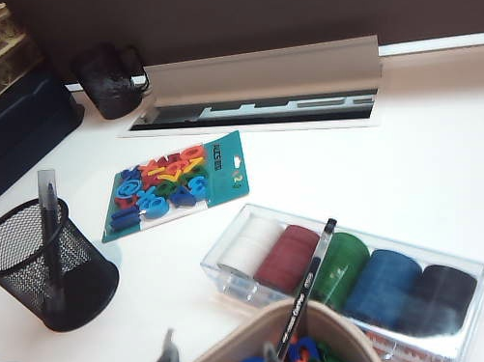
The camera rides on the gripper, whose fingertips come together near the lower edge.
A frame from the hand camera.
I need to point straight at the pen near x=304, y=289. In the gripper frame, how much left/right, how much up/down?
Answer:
Right by 36 mm; down by 136 mm.
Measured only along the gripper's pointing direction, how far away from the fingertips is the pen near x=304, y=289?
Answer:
157 mm.
